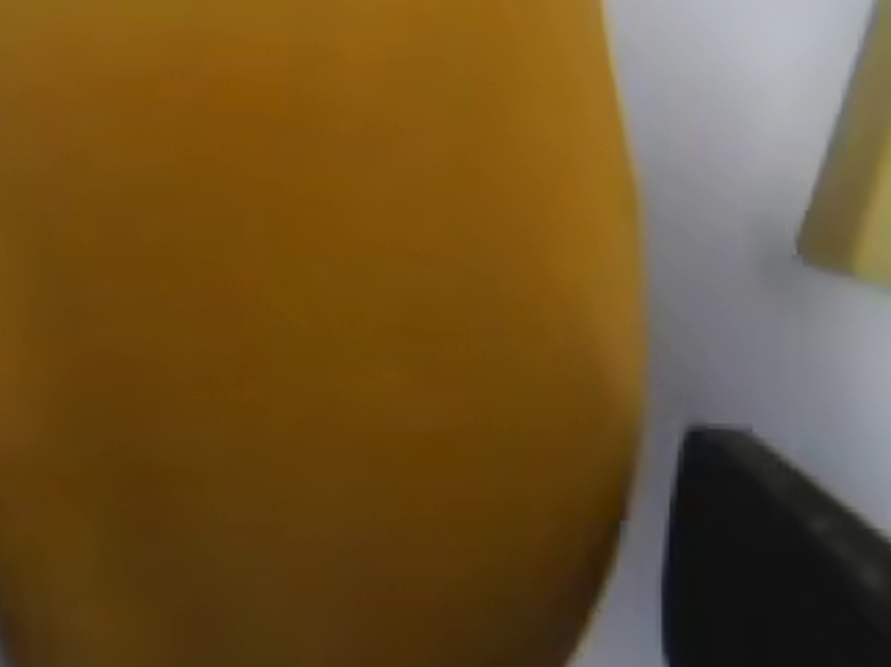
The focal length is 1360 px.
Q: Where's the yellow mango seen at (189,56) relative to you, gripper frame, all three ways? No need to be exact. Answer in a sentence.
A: The yellow mango seen at (189,56) is 1 cm to the left, 5 cm up and 3 cm back.
